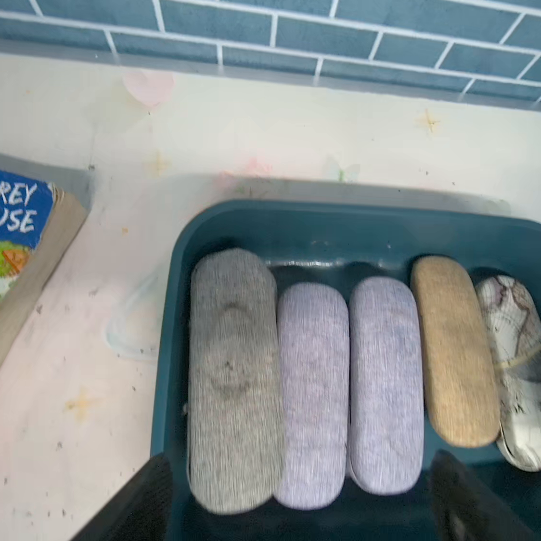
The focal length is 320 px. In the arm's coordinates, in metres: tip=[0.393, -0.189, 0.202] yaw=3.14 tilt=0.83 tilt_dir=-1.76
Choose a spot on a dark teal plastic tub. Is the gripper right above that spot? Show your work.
Dark teal plastic tub: pixel (331, 245)
Where the gripper would land: (264, 422)
Gap right in the picture ≈ 0.063 m
Gap up in the picture ≈ 0.139 m
Picture right, in the arm's axes = (cos(yaw), sin(yaw)) = (cos(3.14), sin(3.14)) = (-1.000, 0.002)
Picture up, in the arm's axes = (-sin(yaw), cos(yaw)) = (-0.002, -1.000)
Move = gap right × picture right + gap up × picture up = 0.063 × (-1.000, 0.002) + 0.139 × (-0.002, -1.000) = (-0.063, -0.139) m
Goal = tip + move = (0.393, -0.189) + (-0.063, -0.139) = (0.330, -0.328) m
Length of the move = √((-0.063)² + (-0.139)²) = 0.153 m
Lined up (within 0.02 m)? 0.153 ≥ 0.02, so no
